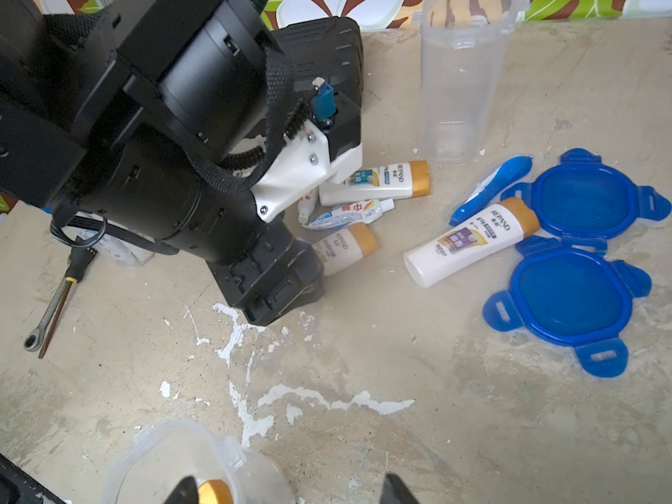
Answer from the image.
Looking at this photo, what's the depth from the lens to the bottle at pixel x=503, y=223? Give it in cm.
32.7 centimeters
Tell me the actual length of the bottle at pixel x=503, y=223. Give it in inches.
4.9 inches
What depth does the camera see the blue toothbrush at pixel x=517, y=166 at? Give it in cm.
36.1 centimeters
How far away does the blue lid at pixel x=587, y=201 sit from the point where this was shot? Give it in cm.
33.4 centimeters
